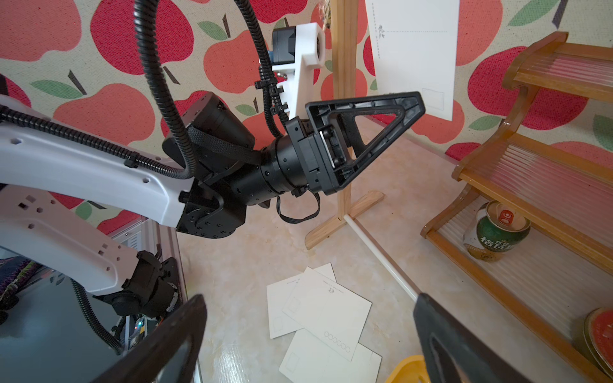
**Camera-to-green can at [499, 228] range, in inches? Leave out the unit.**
12.7

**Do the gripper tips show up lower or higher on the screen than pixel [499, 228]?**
lower

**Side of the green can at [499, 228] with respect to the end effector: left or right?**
right

